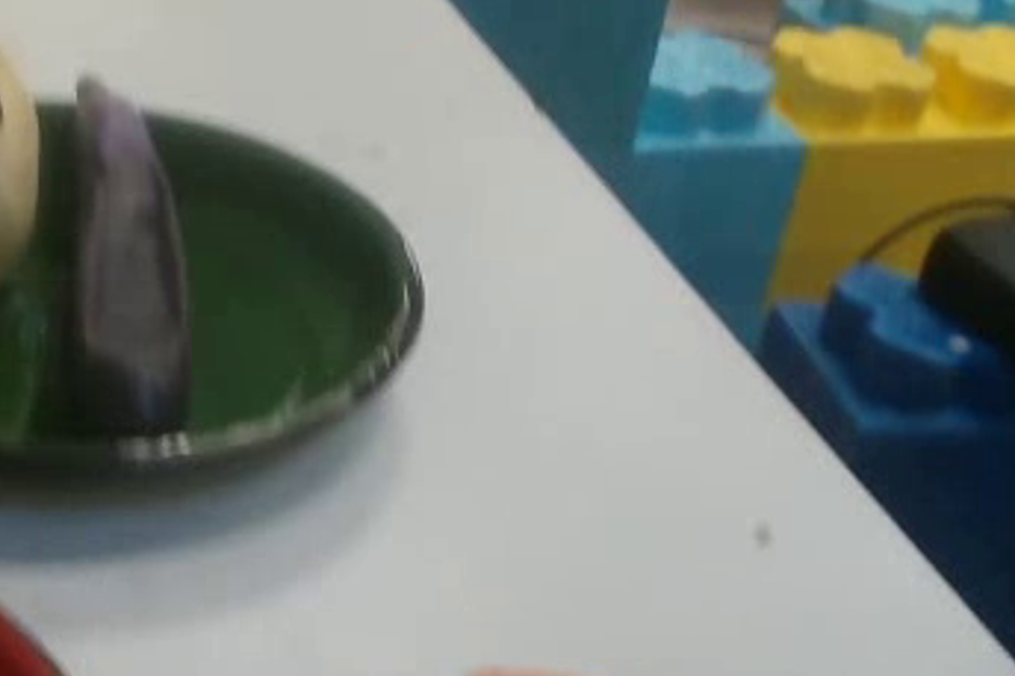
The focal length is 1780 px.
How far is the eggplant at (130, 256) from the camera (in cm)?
55.5
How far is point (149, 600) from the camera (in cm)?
47.7
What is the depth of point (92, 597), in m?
0.476
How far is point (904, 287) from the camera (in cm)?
113.5
